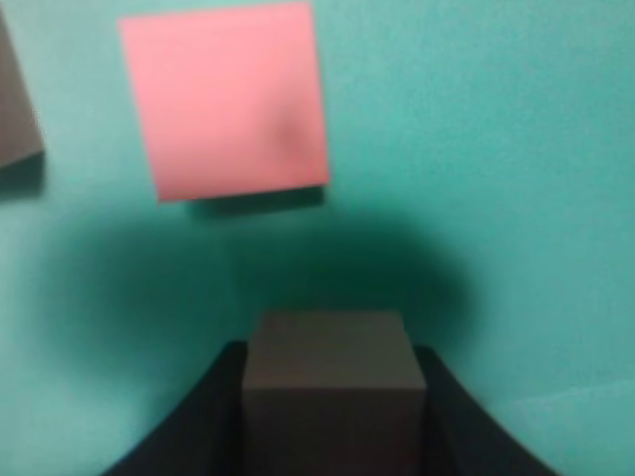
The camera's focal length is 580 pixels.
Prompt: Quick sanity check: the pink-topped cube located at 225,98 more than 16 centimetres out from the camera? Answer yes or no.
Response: no

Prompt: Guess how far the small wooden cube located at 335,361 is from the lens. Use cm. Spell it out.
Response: eleven centimetres

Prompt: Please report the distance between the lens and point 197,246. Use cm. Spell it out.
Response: fourteen centimetres

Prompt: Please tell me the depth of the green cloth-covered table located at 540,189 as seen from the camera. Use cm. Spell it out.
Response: fourteen centimetres

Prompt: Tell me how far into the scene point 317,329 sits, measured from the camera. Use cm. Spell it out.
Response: twelve centimetres

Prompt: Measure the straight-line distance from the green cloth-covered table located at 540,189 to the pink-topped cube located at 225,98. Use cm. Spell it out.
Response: eight centimetres

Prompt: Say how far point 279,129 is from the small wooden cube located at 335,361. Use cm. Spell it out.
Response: four centimetres

